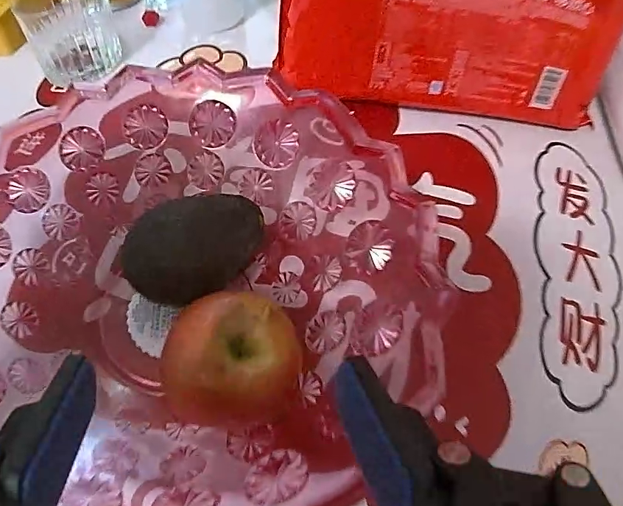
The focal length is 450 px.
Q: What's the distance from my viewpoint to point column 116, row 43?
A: It's about 33.5 centimeters away.
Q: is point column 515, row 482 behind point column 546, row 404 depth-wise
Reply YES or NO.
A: NO
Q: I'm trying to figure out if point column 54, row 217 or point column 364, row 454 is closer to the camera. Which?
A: Point column 364, row 454 sits closer.
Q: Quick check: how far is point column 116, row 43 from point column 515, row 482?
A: About 40.2 centimeters, straight-line.
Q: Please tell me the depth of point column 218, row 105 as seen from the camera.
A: About 25.8 centimeters.
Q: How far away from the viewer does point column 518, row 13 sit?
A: I'd estimate 25.8 centimeters.
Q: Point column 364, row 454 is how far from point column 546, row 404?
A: Around 21.1 centimeters, point to point.
